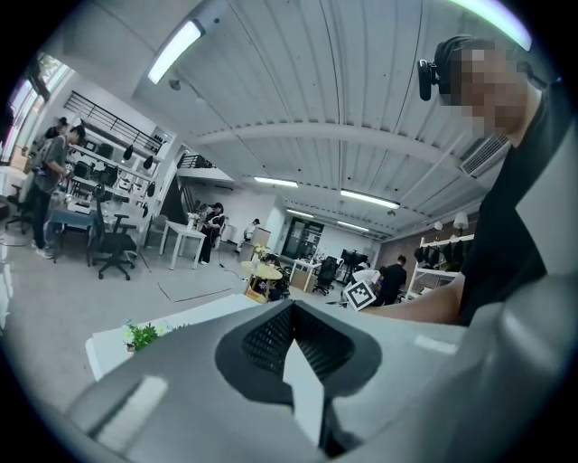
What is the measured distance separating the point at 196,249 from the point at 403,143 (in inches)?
201.61

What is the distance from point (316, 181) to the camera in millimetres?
3326

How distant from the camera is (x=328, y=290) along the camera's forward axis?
396.0cm

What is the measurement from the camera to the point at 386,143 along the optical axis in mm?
1307

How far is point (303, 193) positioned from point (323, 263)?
2.23 meters

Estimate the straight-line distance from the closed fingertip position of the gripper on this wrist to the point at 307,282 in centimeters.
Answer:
380.8

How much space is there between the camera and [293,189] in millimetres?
4175

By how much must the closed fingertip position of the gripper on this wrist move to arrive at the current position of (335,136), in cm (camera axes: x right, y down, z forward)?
(58.0, -132.7, 142.3)

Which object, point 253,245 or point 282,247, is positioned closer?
point 253,245

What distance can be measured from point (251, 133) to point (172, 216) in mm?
5039

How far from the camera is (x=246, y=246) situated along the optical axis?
161.98 inches

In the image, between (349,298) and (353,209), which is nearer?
(349,298)

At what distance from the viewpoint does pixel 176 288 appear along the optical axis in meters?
1.55

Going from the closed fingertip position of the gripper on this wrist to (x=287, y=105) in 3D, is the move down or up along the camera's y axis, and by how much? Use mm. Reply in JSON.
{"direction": "up", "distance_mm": 1765}

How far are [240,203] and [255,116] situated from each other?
3.53 meters

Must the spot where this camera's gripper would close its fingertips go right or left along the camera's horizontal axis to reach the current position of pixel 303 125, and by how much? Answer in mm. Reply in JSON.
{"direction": "right", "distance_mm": 179}

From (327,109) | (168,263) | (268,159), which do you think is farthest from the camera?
(268,159)

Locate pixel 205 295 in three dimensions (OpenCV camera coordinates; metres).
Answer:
(-1.308, 0.959, 1.792)

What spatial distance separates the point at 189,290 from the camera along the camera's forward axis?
1.68 m

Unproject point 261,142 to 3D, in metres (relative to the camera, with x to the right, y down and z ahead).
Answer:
(-0.590, -1.821, 2.428)

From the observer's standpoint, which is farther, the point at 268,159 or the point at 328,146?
the point at 268,159

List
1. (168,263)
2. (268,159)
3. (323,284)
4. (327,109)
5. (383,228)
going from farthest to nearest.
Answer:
(383,228) → (323,284) → (268,159) → (168,263) → (327,109)

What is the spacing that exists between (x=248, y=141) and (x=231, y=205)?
9.950 ft

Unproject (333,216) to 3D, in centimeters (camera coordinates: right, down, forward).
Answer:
(150.5, -56.9, 465.2)

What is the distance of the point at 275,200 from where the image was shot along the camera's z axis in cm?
464.7

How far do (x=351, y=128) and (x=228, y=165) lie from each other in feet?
12.23

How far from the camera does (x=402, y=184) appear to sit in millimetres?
2092
